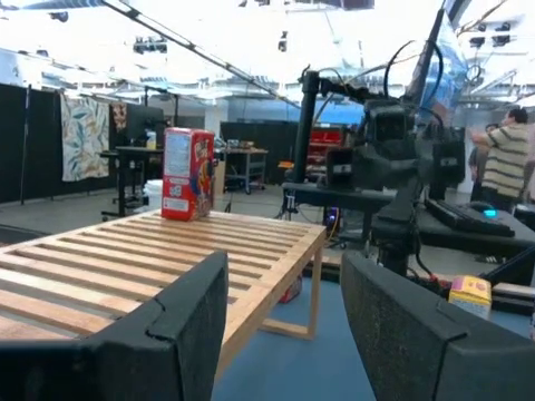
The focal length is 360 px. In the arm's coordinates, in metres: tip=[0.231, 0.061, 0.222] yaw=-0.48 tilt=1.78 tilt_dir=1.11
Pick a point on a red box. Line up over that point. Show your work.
Red box: at (186, 202)
Spot straight below the gripper: below the image
Error right in the image ≈ -0.097 m
Error up in the image ≈ 0.359 m
Image right, in the arm's axes = (cos(yaw), sin(yaw)) = (cos(-0.48), sin(-0.48)) = (0.887, -0.462)
Image up, in the arm's axes = (-sin(yaw), cos(yaw)) = (0.462, 0.887)
Move = error right × image right + error up × image up = -0.097 × (0.887, -0.462) + 0.359 × (0.462, 0.887) = (0.080, 0.363) m
Target = tip + move = (0.231, 0.061) + (0.080, 0.363) = (0.311, 0.424) m
Length of the move = √(0.080² + 0.363²) = 0.372 m
Already lined up (within 0.02 m)? 0.372 ≥ 0.02, so no
